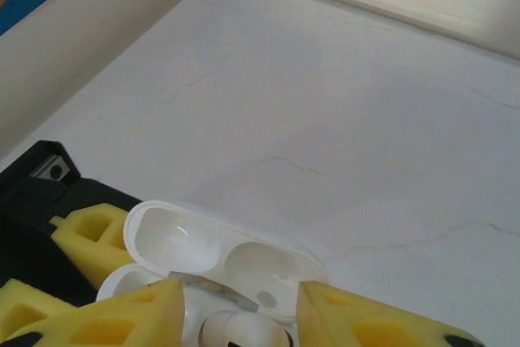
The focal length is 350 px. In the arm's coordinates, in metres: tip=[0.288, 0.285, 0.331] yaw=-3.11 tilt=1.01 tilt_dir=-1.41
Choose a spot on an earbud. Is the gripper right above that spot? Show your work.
Earbud: pixel (246, 341)
Where the gripper would land: (240, 296)
Offset right in the image: about 0.003 m
Offset up in the image: about -0.012 m
Image right, in the arm's axes = (cos(yaw), sin(yaw)) = (cos(-3.11), sin(-3.11)) = (-1.000, -0.032)
Image up, in the arm's axes = (-sin(yaw), cos(yaw)) = (0.032, -1.000)
Move = offset right * image right + offset up * image up = 0.003 * (-1.000, -0.032) + (-0.012) * (0.032, -1.000) = (-0.003, 0.012) m
Goal = tip + move = (0.288, 0.285) + (-0.003, 0.012) = (0.285, 0.297) m
Distance to move = sqrt((-0.003)^2 + 0.012^2) = 0.012 m
Lined up (within 0.02 m)? 0.012 < 0.02, so yes
